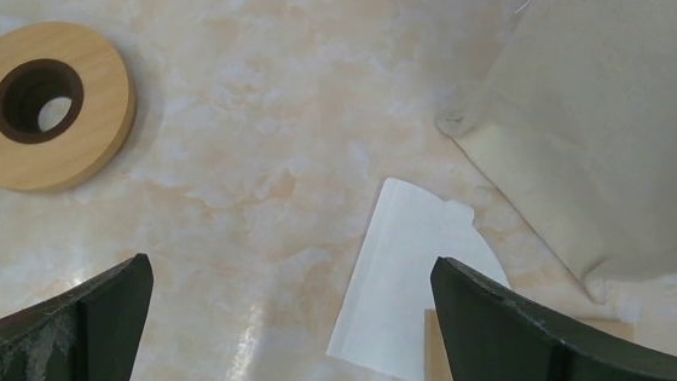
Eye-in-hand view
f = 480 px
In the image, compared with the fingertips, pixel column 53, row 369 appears lower.
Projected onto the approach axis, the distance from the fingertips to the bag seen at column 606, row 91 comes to 0.090 m.
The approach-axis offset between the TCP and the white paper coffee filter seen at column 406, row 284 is 0.066 m.
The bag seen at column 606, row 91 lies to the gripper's right.
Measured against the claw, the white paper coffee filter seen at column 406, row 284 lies right.
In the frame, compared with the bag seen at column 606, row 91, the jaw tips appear lower.
